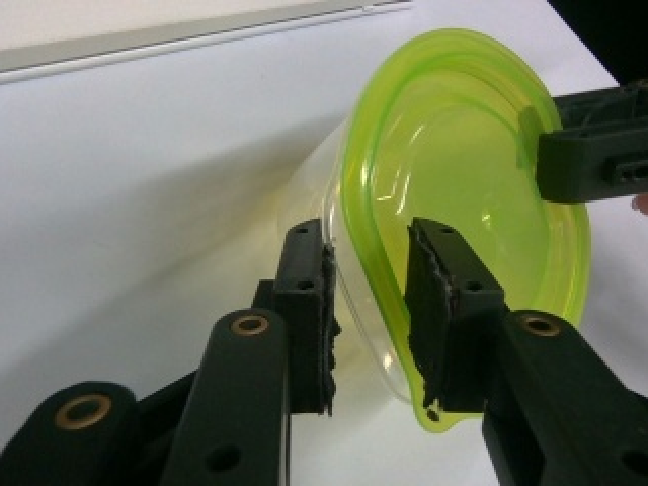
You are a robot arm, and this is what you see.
Question: Does the spot at <116, 284> fall at a range of less than 6 centimeters from the camera? Answer yes or no.
Answer: no

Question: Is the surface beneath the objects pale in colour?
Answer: Yes, the surface is pale.

Question: What distance is the lid located at <464, 173> from the camera at in cm? Round it. Leave out the unit.
Answer: 13

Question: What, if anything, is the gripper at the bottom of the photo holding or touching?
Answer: The gripper's jaws are positioned around the rim of a clear container with a green lid.

Question: Give me the direct distance from the lid located at <464, 173> to the spot at <177, 106>. I need it in cm. Round it. Leave out the unit.
Answer: 11

Question: What's the distance between the spot at <11, 193> and the spot at <511, 229> in cm? Round it. Leave out the unit.
Answer: 16

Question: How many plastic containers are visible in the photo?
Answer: One container.

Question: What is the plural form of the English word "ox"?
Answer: Oxen.

